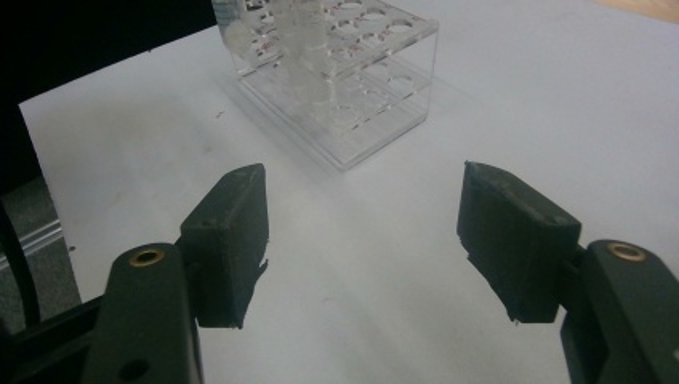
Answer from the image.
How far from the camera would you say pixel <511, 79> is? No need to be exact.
I'd say 278 mm.

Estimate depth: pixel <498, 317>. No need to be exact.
Maybe 166 mm.

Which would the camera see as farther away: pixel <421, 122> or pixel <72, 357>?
Pixel <421, 122>.

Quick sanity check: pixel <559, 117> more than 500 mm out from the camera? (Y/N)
N

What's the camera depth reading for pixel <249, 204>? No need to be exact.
It's 89 mm away.

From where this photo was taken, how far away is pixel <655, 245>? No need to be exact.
181 mm or so.

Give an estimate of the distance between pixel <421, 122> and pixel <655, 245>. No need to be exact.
About 151 mm.

